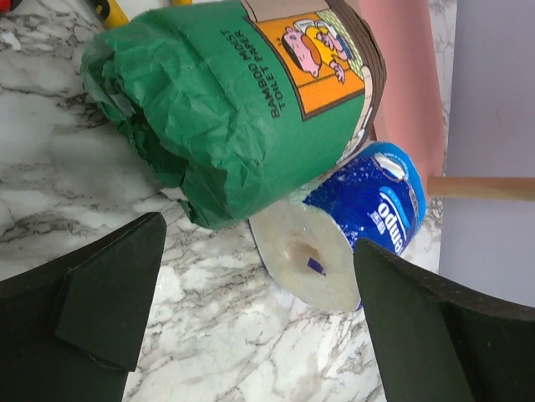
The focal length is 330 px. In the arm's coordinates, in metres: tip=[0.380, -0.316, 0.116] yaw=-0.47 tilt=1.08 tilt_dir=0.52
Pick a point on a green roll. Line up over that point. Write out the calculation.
Green roll: at (240, 100)
Going straight down, the gripper lands at: (155, 228)
Error right in the image ≈ -0.018 m (measured in the arm's xy plane; from this camera angle, the point appears right of the landing spot)
Error up in the image ≈ 0.060 m
Image right, in the arm's axes = (cos(yaw), sin(yaw)) = (cos(-0.47), sin(-0.47)) = (0.892, -0.453)
Image up, in the arm's axes = (-sin(yaw), cos(yaw)) = (0.453, 0.892)
Move = error right · image right + error up · image up = -0.018 · (0.892, -0.453) + 0.060 · (0.453, 0.892) = (0.011, 0.062) m
Target = tip + move = (0.380, -0.316) + (0.011, 0.062) = (0.391, -0.254) m
Length of the move = √(0.011² + 0.062²) = 0.063 m
Lined up to begin with (within 0.02 m)? 0.063 ≥ 0.02, so no
